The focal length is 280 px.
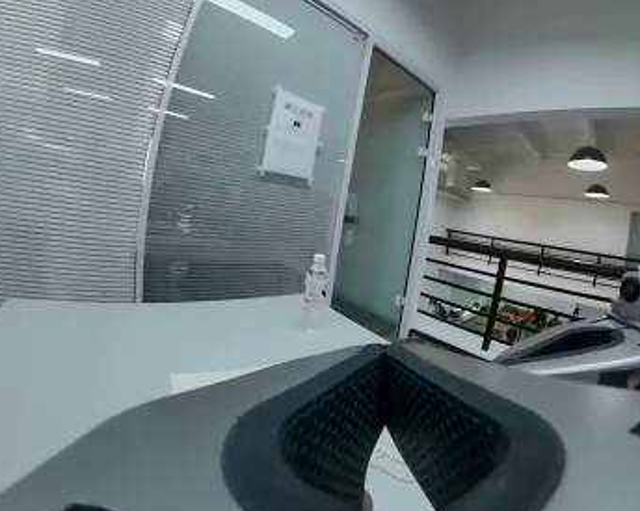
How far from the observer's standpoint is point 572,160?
237.4 centimetres

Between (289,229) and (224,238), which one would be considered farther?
(289,229)

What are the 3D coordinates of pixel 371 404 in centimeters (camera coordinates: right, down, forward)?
(1.7, 5.6, 9.9)

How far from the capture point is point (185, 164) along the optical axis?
1.260 m

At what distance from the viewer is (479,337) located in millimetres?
2307

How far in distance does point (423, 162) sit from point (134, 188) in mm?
2115

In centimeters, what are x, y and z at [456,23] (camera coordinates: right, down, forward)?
(129.9, -236.5, 200.9)

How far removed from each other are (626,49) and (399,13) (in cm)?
182.1

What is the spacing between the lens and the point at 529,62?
1.523 m

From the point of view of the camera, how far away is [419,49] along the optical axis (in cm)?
184.4

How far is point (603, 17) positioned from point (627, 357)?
2.813 metres

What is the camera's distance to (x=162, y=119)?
3.751 ft

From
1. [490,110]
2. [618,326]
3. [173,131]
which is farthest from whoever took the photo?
[490,110]

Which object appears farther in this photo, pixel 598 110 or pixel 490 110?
pixel 490 110

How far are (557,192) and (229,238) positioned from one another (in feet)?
13.692

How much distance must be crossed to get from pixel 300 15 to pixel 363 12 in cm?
54.7

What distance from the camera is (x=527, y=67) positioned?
5.073 feet

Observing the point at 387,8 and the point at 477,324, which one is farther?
the point at 477,324

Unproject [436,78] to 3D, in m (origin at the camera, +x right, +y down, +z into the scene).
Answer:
(0.994, -1.582, 2.034)

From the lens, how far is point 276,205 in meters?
1.568

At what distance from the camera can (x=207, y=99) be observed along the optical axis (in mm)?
1220

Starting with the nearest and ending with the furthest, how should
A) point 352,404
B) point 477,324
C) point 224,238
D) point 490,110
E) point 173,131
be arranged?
point 352,404 < point 173,131 < point 224,238 < point 490,110 < point 477,324

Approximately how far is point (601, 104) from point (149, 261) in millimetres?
2924
